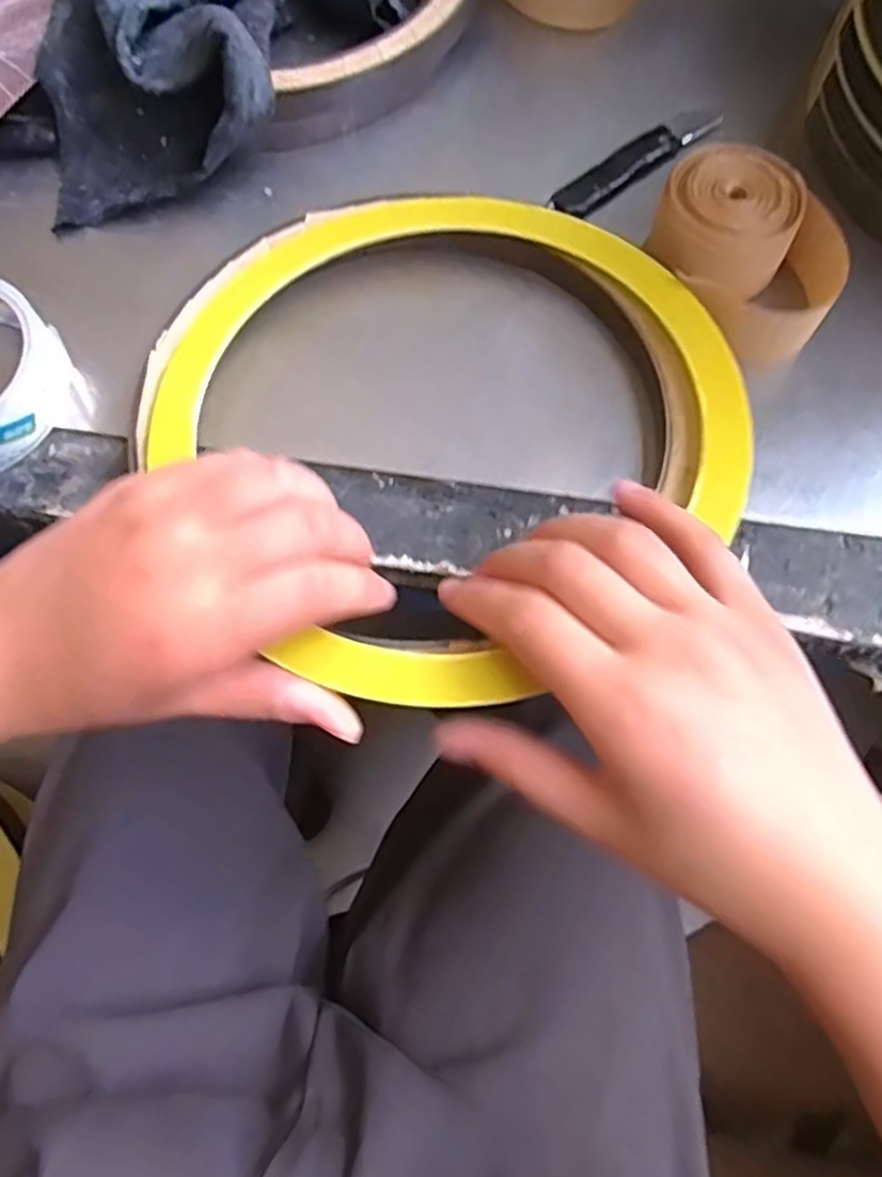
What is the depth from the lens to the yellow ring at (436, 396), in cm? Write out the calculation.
Edge pixels: (135, 450), (753, 450)
Physical size parallel to the image plane ~ 24.4 cm
Size in the image = 753 - 135 = 618 px
Focal length ~ 740 px
Distance = focal length * physical size / size in the image = 740 * 24.4 / 618 = 29.2 cm
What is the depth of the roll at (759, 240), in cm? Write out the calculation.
Edge pixels: (680, 160), (818, 327)
Physical size parallel to the image plane ~ 9.2 cm
Size in the image = sqrt((818 - 680)**2 + (327 - 160)**2) = 217 px
Distance = focal length * physical size / size in the image = 740 * 9.2 / 217 = 31.4 cm
